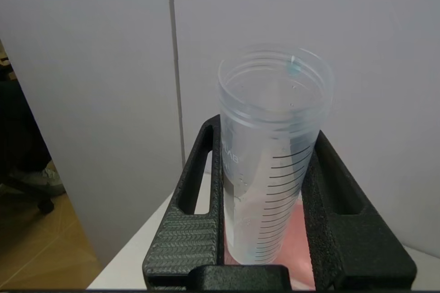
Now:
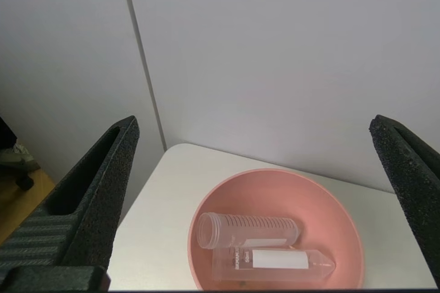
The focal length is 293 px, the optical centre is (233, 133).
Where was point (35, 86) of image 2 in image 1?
[77, 105]
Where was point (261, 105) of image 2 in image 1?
hidden
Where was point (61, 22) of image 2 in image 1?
[112, 47]
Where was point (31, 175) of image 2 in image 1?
[53, 199]
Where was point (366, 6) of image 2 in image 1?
[388, 45]
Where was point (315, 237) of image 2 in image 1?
hidden
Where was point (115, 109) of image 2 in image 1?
[145, 131]
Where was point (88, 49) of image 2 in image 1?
[131, 72]
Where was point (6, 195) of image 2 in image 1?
[26, 216]
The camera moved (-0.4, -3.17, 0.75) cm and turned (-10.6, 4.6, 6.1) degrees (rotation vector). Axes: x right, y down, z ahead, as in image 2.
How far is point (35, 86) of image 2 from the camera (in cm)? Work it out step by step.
Same point in image 1: (77, 105)
Lens distortion: small
Corrected for the turn = (77, 105) rotated by (10.6, -4.6, -6.1) degrees = (34, 66)
Disparity in y = 66 - 86 = -20 px
Pixels from centre = 66 - 133 = -67 px
Depth = (focal length × move down - pixels from centre × move ahead) / disparity = (293 × (-3.17) - (-67) × 0.75) / (-20) = (-928.81 - (-50.25)) / (-20) = -878.56 / (-20) = 43.9 cm
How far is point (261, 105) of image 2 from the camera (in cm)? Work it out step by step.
Same point in image 1: hidden, so can't triangulate
Estimated depth ≈ 33.5 cm
